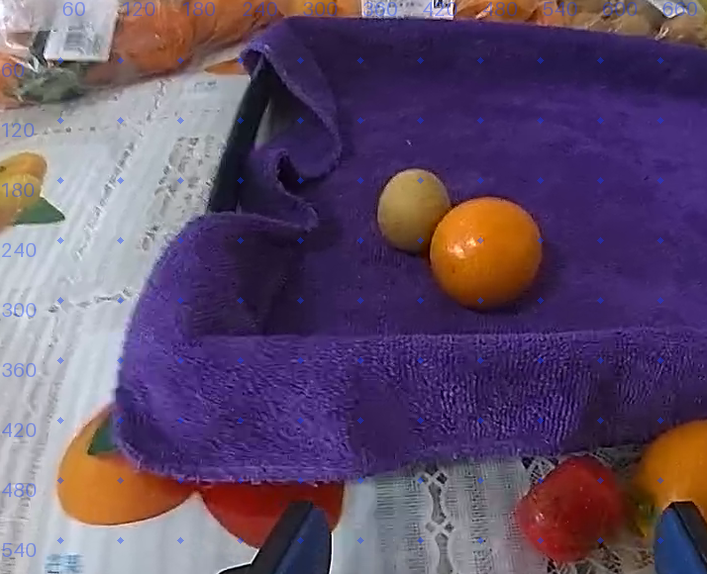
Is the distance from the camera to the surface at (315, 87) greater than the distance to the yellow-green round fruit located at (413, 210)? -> yes
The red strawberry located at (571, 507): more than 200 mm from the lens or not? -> no
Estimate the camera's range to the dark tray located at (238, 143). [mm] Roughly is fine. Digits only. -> 205
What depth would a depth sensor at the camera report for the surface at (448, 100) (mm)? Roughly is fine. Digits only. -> 276
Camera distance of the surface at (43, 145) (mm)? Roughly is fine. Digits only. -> 278
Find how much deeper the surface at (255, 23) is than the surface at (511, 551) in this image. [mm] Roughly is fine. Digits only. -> 225
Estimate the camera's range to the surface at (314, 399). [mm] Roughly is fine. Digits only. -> 128
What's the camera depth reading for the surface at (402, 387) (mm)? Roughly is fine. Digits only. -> 128
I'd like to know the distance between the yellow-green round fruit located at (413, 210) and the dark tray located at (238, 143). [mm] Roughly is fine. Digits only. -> 67
